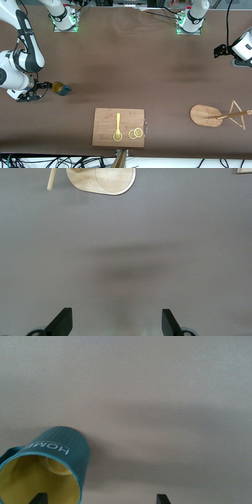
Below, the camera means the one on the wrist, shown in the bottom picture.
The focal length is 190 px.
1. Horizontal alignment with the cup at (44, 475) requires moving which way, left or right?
From what I can see, left.
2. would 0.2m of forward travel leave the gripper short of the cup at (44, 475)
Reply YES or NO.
NO.
